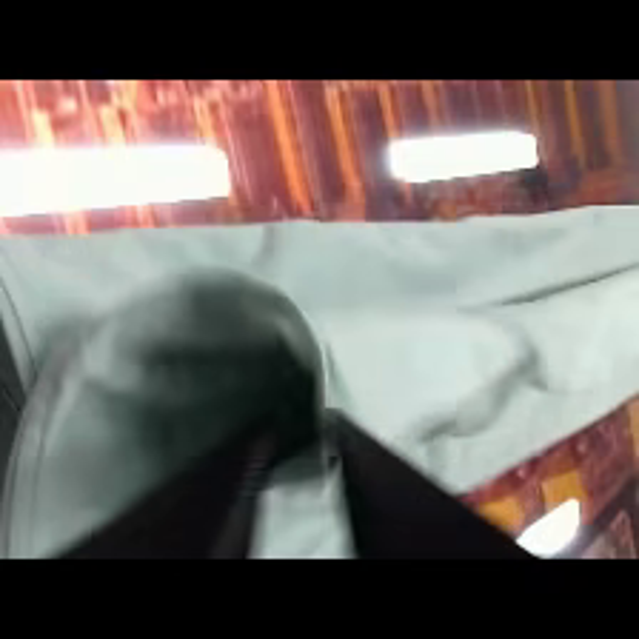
Question: which of the surface at x=195, y=112 and the surface at x=583, y=509 does the camera see from farther away
Answer: The surface at x=583, y=509

Question: Can you tell me whether the surface at x=195, y=201 or the surface at x=329, y=221 is closer to the camera?
Answer: The surface at x=195, y=201

Question: Say which is more distant from the camera: the surface at x=144, y=106 or the surface at x=320, y=212.
Answer: The surface at x=320, y=212

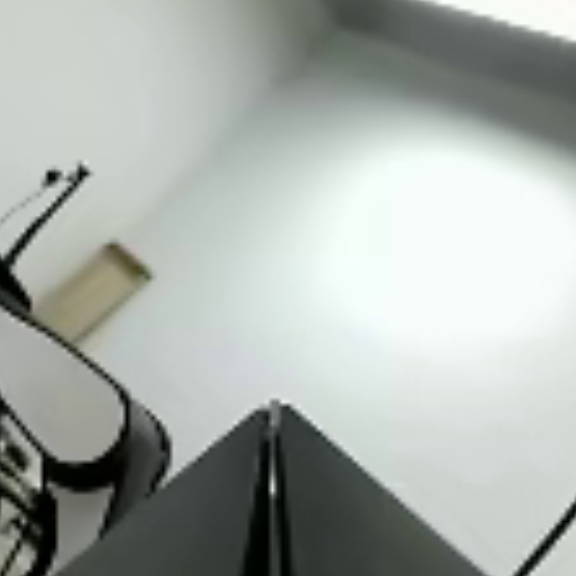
Question: Say which is more distant from the camera: the surface at x=256, y=246 or the surface at x=516, y=542.
Answer: The surface at x=256, y=246

